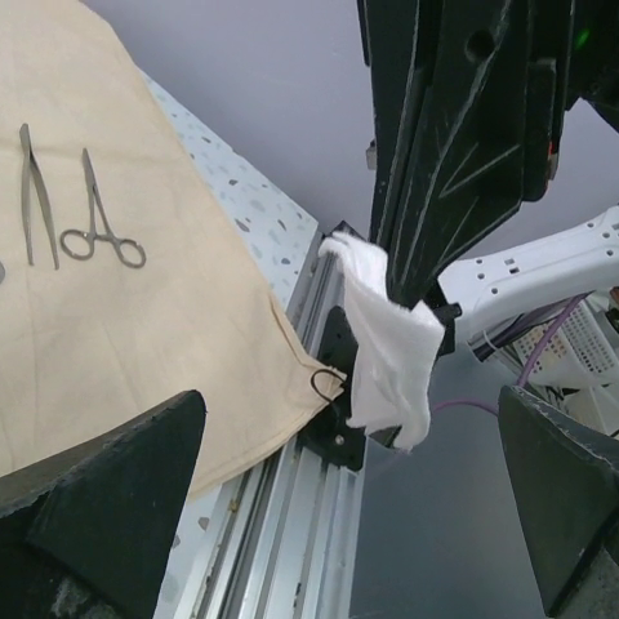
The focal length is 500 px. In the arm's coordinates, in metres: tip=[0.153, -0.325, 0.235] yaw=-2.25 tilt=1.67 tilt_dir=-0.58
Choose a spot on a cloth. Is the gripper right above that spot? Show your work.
Cloth: at (83, 344)
Spot straight below the gripper: (67, 609)
Gap right in the picture ≈ -0.060 m (measured in the arm's xy plane; from this camera angle, the point appears right of the landing spot)
Gap up in the picture ≈ 0.152 m
Picture right, in the arm's axes = (cos(yaw), sin(yaw)) = (cos(-2.25), sin(-2.25)) = (-0.628, -0.778)
Picture up, in the arm's axes = (-sin(yaw), cos(yaw)) = (0.778, -0.628)
Move = gap right × picture right + gap up × picture up = -0.060 × (-0.628, -0.778) + 0.152 × (0.778, -0.628) = (0.156, -0.049) m
New position = tip + move = (0.153, -0.325) + (0.156, -0.049) = (0.309, -0.374) m
Length of the move = √(0.156² + (-0.049)²) = 0.164 m
Lined up (within 0.02 m)? 0.164 ≥ 0.02, so no
